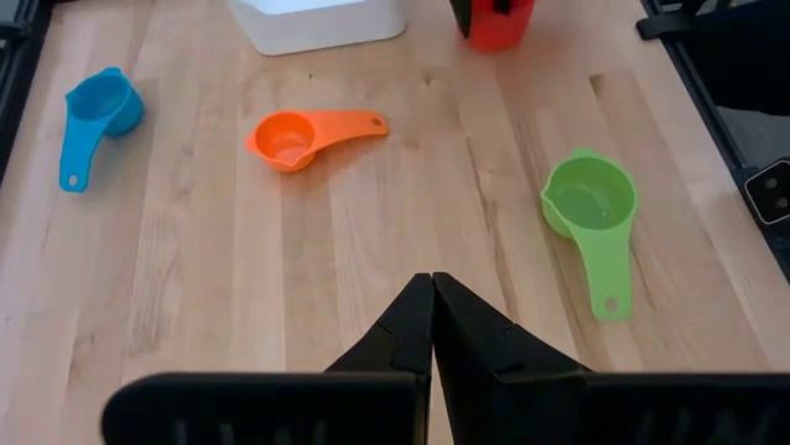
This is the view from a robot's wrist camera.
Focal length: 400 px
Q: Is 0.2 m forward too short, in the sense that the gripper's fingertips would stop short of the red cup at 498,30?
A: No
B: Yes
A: B
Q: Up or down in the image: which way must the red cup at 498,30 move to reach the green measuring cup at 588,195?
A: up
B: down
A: B
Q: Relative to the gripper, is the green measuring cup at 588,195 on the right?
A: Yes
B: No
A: A
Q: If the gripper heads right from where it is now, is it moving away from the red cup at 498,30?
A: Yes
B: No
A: B
